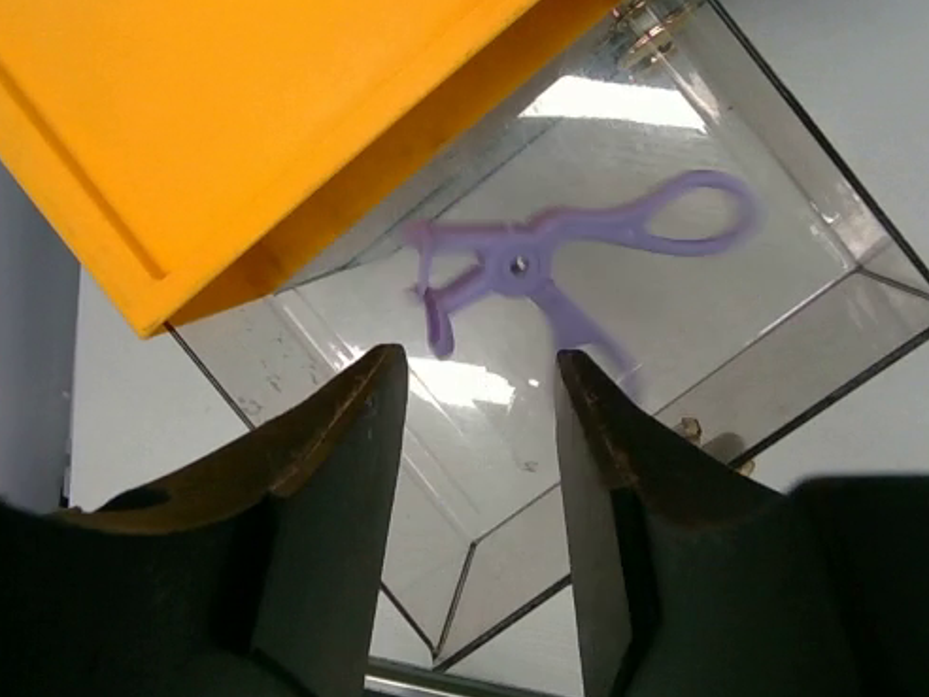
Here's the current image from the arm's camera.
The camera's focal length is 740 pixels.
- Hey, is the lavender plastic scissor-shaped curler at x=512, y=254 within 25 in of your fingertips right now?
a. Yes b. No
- a
